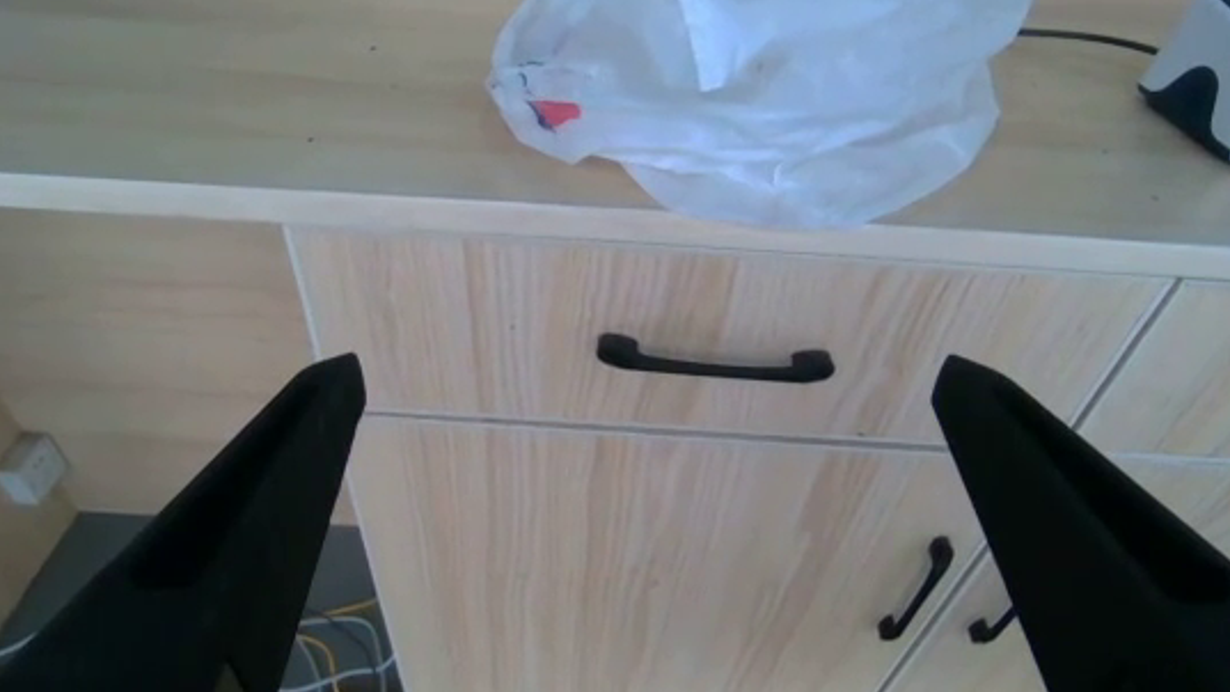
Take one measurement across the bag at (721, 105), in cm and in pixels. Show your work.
Physical size ≈ 25.9 cm
Opposite edges: (498, 105), (997, 105)
Apparent size = 997 − 498 = 499 px
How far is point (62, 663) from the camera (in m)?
0.069
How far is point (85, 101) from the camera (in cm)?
39.4
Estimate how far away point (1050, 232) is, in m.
0.355
